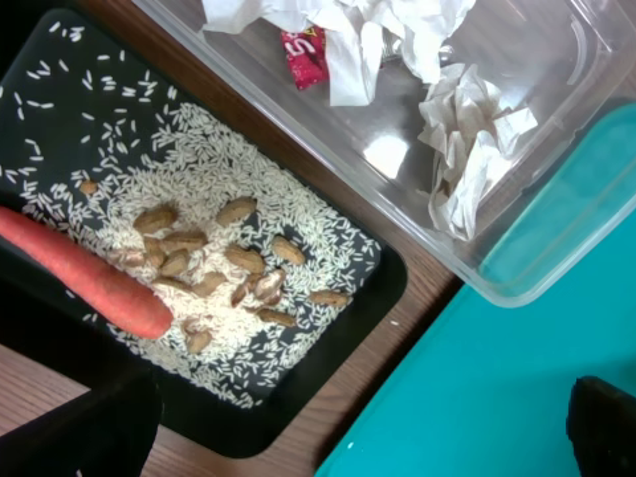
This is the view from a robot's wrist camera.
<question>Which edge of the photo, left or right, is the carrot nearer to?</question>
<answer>Left.</answer>
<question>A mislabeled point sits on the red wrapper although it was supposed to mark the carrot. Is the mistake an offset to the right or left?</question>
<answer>Right.</answer>
